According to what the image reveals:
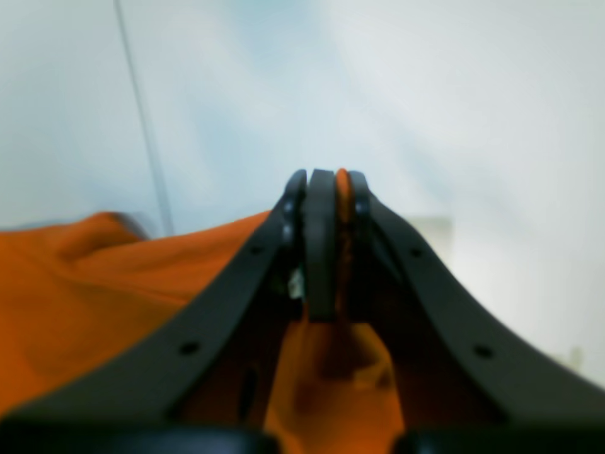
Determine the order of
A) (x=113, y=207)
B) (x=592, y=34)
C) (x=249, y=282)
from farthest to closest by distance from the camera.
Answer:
1. (x=113, y=207)
2. (x=592, y=34)
3. (x=249, y=282)

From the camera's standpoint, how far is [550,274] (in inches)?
5.62

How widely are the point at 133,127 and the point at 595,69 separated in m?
0.202

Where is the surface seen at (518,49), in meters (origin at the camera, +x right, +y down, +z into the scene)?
(0.089, -0.073, 0.134)

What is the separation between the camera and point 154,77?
16.3 centimetres

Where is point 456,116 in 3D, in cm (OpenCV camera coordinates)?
(6.6, -4.7, 14.2)

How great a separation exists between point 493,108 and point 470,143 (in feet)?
0.055

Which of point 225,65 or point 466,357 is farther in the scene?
point 225,65

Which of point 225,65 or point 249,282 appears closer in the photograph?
point 249,282

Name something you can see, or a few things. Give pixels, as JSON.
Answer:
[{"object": "t-shirt", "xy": [26, 296]}]

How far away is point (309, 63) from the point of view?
0.491 ft

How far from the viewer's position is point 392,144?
0.148m

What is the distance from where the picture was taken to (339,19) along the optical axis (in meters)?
0.145

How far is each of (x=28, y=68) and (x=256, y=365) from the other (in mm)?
185

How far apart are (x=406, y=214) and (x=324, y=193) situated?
6.7 centimetres

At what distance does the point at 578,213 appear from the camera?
13.7cm

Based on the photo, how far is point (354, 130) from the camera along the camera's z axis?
0.493 feet

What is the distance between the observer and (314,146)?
154 mm
